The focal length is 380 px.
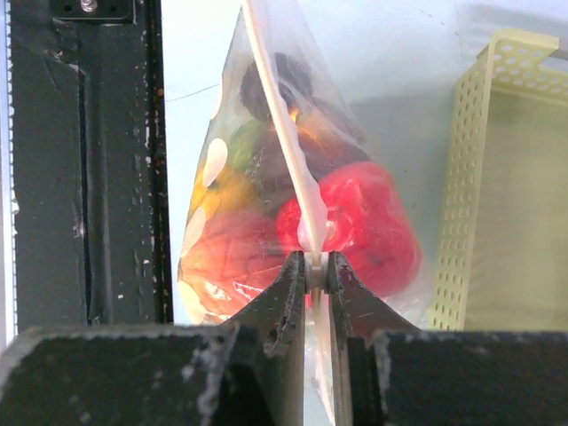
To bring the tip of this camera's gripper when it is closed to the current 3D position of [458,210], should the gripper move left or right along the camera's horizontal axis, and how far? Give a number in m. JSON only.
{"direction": "right", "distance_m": 0.145}

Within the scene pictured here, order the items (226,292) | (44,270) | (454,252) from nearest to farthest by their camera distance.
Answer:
(226,292), (454,252), (44,270)

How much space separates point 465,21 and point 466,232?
0.800ft

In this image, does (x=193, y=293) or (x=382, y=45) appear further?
(x=382, y=45)

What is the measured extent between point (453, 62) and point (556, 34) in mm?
132

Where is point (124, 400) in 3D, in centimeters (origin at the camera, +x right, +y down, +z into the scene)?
(-1.3, 1.5, 3.2)

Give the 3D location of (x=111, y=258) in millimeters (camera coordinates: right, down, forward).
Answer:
(-159, 42, 368)

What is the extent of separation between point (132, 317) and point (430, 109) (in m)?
0.359

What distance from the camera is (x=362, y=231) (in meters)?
0.167

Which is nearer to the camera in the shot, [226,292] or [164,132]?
[226,292]

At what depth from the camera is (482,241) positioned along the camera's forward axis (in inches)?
14.93

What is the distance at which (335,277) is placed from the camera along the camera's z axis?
0.111 m

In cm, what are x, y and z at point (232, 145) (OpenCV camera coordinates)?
(-2.8, -3.7, 21.5)

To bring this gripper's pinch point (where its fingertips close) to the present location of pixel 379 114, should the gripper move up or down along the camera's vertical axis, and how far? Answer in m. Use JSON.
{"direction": "up", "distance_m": 0.119}

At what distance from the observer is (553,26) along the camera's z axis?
15.72 inches

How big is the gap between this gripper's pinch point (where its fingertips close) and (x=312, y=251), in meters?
0.013

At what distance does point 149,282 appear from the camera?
1.210 feet

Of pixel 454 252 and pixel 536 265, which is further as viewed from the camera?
pixel 536 265

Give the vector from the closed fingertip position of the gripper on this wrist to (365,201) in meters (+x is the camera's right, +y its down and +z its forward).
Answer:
(0.023, -0.023, 0.020)

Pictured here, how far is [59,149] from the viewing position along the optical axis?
14.61 inches

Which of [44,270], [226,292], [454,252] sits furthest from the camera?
[44,270]

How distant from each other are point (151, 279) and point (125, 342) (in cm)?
35.5

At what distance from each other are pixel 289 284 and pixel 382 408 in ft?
0.244

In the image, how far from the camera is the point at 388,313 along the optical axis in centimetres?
8.4

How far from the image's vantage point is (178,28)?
1.267 feet

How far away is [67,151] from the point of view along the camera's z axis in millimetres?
371

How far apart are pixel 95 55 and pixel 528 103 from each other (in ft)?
1.460
